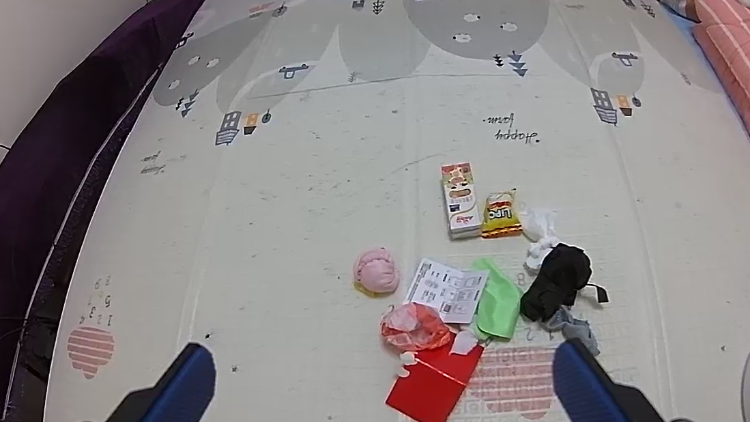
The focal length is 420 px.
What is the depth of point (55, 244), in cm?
78.3
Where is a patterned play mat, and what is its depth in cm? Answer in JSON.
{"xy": [312, 141], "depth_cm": 82.7}
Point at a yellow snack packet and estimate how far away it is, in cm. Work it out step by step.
Position in the image: (501, 214)
Edge pixels: (496, 193), (502, 237)
Apparent size = sqrt((502 - 496)^2 + (237 - 193)^2) = 44 px
Real size: about 7.4 cm
Depth = focal length * real size / apparent size = 420 * 7.4 / 44 = 70.6 cm
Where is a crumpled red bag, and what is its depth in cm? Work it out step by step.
Position in the image: (411, 329)
Edge pixels: (380, 330), (445, 323)
Apparent size = sqrt((445 - 380)^2 + (330 - 323)^2) = 65 px
Real size: about 8.9 cm
Depth = focal length * real size / apparent size = 420 * 8.9 / 65 = 57.5 cm
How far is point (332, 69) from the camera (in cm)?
93.3
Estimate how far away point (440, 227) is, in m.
0.691
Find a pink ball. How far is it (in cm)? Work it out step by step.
Position in the image: (377, 269)
Edge pixels: (367, 251), (382, 295)
Apparent size = sqrt((382 - 367)^2 + (295 - 251)^2) = 46 px
Real size: about 7.1 cm
Depth = focal length * real size / apparent size = 420 * 7.1 / 46 = 64.8 cm
